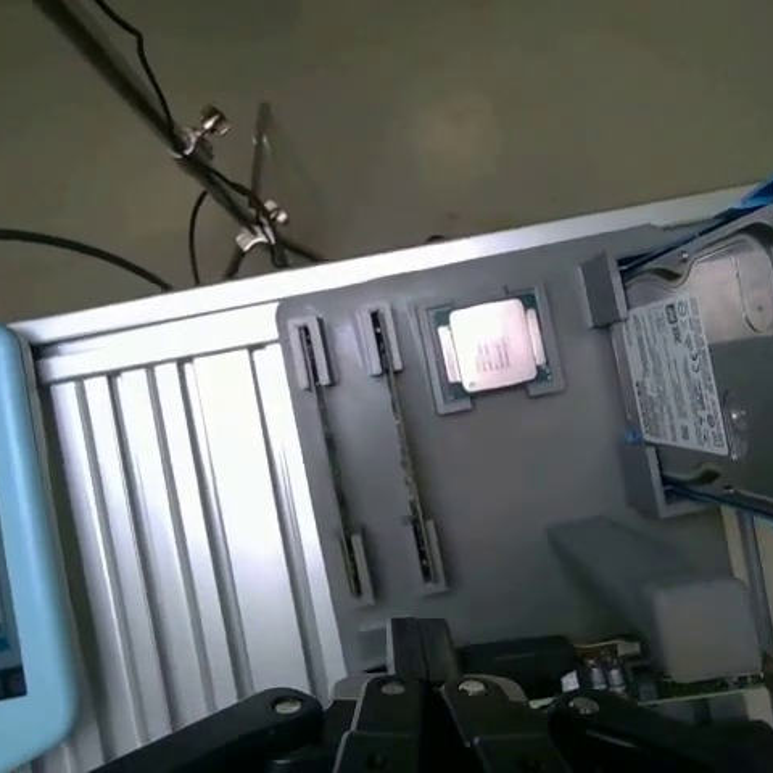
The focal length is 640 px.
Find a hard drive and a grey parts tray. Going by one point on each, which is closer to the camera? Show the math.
Hard drive: pixel (723, 369), depth ~ 22.2 cm
Grey parts tray: pixel (434, 527), depth ~ 31.2 cm
Depths: 22.2 < 31.2
Closer: hard drive
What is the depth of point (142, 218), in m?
1.181
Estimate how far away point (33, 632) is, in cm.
30.2
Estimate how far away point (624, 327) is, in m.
0.302
